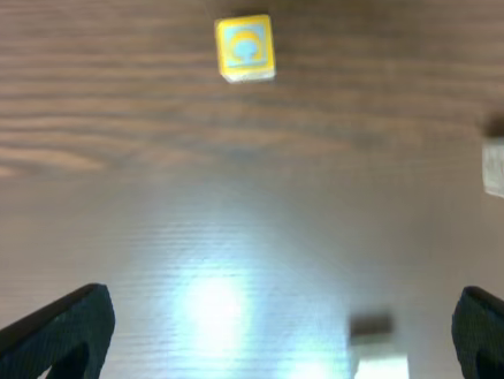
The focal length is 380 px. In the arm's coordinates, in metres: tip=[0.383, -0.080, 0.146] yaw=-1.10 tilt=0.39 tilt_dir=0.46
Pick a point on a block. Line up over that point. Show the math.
Block: pixel (243, 32)
Going straight down, the gripper lands at: (277, 207)
Gap right in the picture ~ -0.020 m
Gap up in the picture ~ 0.103 m
Picture right, in the arm's axes = (cos(yaw), sin(yaw)) = (cos(-1.10), sin(-1.10)) = (0.454, -0.891)
Picture up, in the arm's axes = (-sin(yaw), cos(yaw)) = (0.891, 0.454)
Move = gap right * picture right + gap up * picture up = -0.020 * (0.454, -0.891) + 0.103 * (0.891, 0.454) = (0.083, 0.065) m
Target = tip + move = (0.383, -0.080) + (0.083, 0.065) = (0.466, -0.015) m
Length of the move = sqrt(0.083**2 + 0.065**2) = 0.105 m
Lined up before the move (within 0.02 m)? 0.105 >= 0.02, so no
